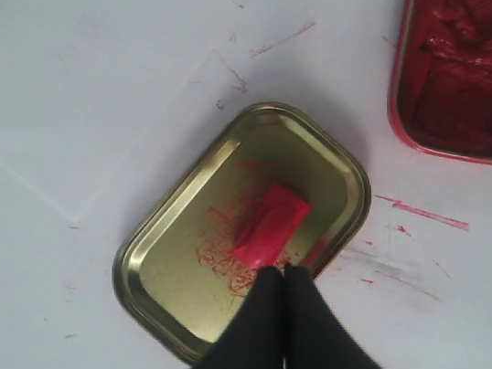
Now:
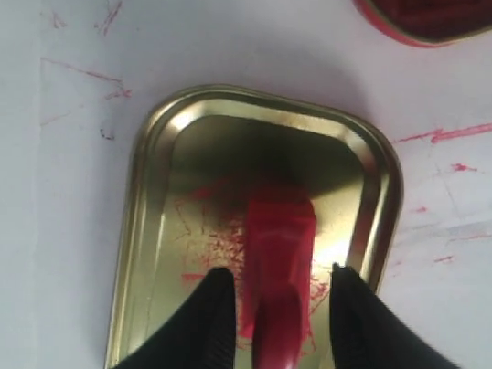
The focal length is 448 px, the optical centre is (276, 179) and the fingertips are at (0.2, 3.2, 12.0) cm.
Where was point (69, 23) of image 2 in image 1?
[238, 42]
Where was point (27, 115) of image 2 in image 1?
[185, 72]
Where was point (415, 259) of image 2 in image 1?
[350, 272]
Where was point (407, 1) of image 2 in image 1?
[414, 121]
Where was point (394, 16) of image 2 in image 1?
[406, 125]
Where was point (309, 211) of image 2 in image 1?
[305, 204]
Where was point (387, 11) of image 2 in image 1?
[403, 120]
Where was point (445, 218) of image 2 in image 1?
[380, 255]
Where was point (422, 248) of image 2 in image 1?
[357, 267]
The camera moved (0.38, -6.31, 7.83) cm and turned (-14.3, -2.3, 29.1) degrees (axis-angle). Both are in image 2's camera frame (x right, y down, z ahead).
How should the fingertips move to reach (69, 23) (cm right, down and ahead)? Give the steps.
Match in image 1: (238, 42)
Lens distortion: small
With the camera's turn undone = (238, 42) rotated by (14.3, 2.3, -29.1) degrees = (154, -50)
Parallax in x = 154 - 69 = 85 px
Pixels from centre = 154 - 276 = -122 px
Depth = (focal length * move right - pixels from centre * move ahead) / parallax = (448 * 0.38 - (-122) * 7.83) / 85 = (170.24 - (-955.26)) / 85 = 1125.5 / 85 = 13.2 cm
Right of the camera = (x - centre x) * depth / focal length = (69 - 276) * 13.2 / 448 = -6.1 cm
Down from the camera = (y - centre y) * depth / focal length = (23 - 179) * 13.2 / 448 = -4.6 cm
From the fingertips = (right, down, depth) - fingertips = (-6.1, -4.6, 13.2) - (0.2, 3.2, 12.0) = (-6.3, -7.8, 1.2) cm
Between the fingers? no
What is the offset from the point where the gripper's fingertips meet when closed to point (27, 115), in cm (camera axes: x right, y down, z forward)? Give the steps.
Match in image 1: (185, 72)
Lens distortion: small
With the camera's turn undone = (185, 72) rotated by (14.3, 2.3, -29.1) degrees = (124, 11)
Parallax in y = 11 - 115 = -104 px
Pixels from centre = 11 - 179 = -168 px
Depth = (focal length * move down - pixels from centre * move ahead) / parallax = (448 * (-6.31) - (-168) * 7.83) / (-104) = (-2826.88 - (-1315.44)) / (-104) = -1511.44 / (-104) = 14.5 cm
Right of the camera ~ -7.9 cm
Down from the camera ~ -2.1 cm
From the fingertips = (right, down, depth) - fingertips = (-7.9, -2.1, 14.5) - (0.2, 3.2, 12.0) = (-8.1, -5.3, 2.5) cm
Between the fingers? no
